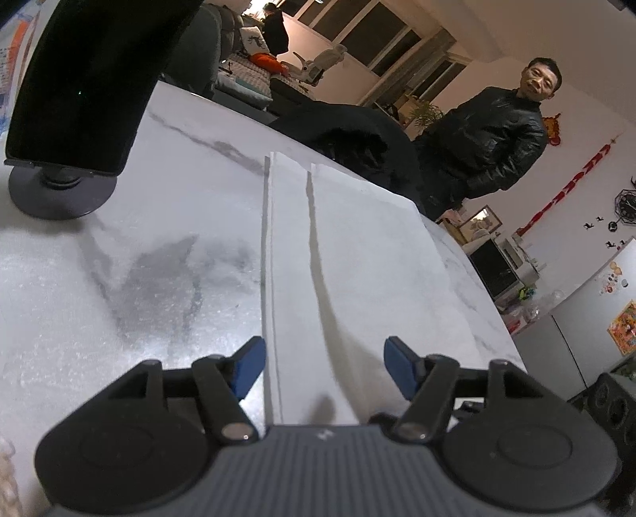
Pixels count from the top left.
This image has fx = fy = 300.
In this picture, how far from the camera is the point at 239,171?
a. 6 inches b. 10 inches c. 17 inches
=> b
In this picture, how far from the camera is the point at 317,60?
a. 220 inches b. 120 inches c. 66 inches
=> b
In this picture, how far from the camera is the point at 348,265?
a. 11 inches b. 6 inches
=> a
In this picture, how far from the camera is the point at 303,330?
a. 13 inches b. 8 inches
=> b
